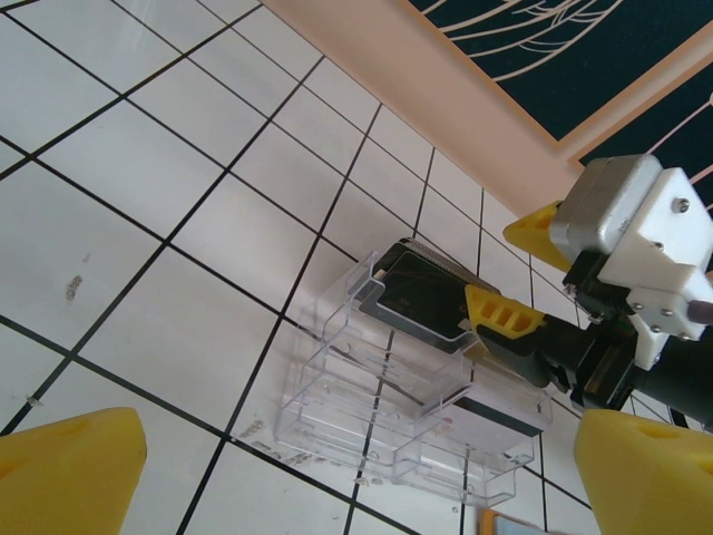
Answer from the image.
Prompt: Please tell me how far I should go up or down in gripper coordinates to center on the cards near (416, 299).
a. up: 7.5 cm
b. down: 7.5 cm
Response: b.

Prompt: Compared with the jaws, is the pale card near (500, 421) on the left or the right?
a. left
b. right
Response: b.

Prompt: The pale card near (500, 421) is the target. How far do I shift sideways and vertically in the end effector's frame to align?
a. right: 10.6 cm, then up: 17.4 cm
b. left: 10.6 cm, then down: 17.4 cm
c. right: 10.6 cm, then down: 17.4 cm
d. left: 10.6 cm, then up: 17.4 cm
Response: c.

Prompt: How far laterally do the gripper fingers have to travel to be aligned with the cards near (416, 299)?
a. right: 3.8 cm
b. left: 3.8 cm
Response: a.

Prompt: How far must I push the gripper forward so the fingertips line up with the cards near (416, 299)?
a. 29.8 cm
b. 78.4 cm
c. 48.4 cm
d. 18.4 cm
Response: d.

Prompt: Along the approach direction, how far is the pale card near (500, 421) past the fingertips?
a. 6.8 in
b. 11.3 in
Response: a.

